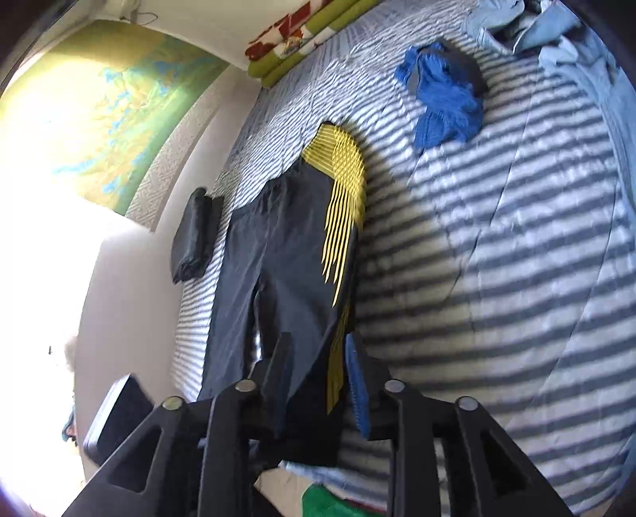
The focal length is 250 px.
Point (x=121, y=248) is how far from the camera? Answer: ~74.8 centimeters
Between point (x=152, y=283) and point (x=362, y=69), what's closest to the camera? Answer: point (x=362, y=69)
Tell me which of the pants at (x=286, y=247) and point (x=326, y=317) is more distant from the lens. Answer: the pants at (x=286, y=247)
